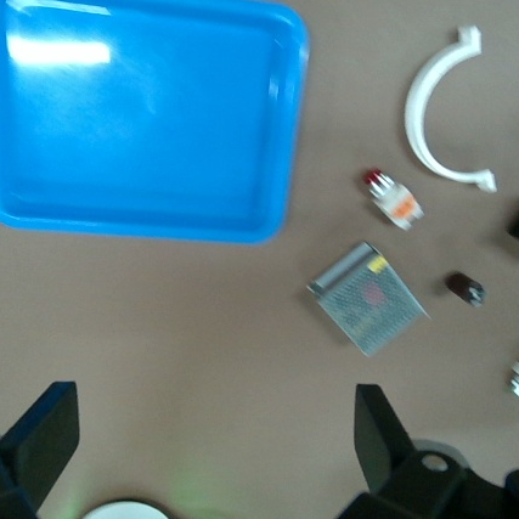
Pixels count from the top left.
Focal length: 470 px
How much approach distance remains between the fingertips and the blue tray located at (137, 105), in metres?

Roughly 0.38 metres

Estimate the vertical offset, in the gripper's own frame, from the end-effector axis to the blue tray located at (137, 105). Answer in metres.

Up 0.17 metres

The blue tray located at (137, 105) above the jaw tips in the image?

Yes

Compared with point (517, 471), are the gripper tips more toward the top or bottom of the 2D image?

Top

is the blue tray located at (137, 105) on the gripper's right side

No

